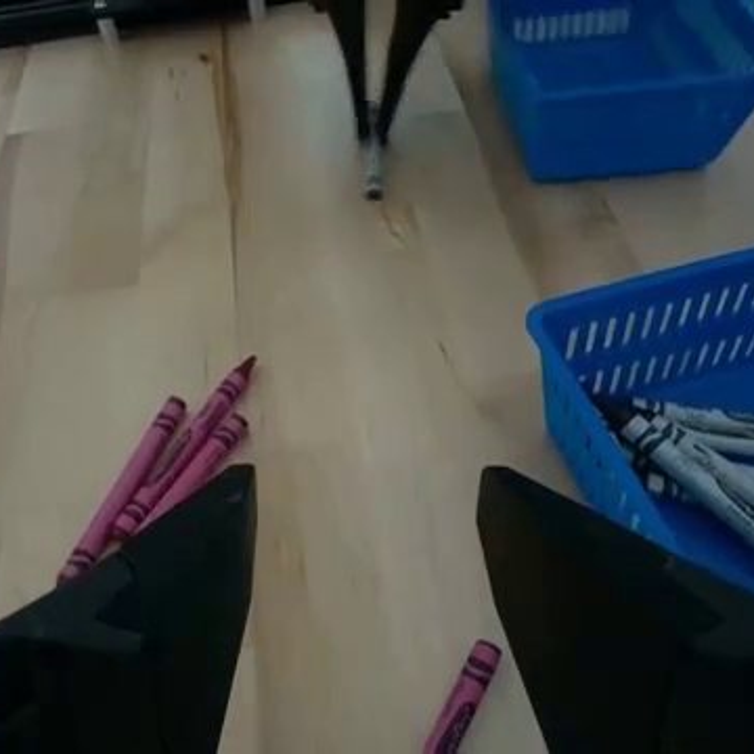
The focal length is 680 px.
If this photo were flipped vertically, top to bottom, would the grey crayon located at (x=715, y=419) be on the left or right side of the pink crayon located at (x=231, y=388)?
Right
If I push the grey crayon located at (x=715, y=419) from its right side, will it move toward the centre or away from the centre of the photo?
Toward the centre
